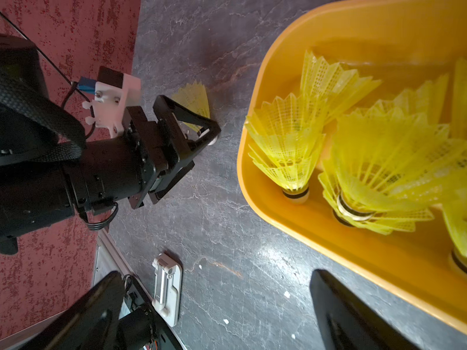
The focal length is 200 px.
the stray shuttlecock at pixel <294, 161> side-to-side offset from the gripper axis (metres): 0.061 to the right
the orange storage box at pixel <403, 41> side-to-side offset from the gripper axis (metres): 0.135 to the right
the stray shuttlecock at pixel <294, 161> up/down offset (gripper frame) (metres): 0.025 up
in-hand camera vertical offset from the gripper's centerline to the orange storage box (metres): 0.103 up
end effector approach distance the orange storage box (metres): 0.104
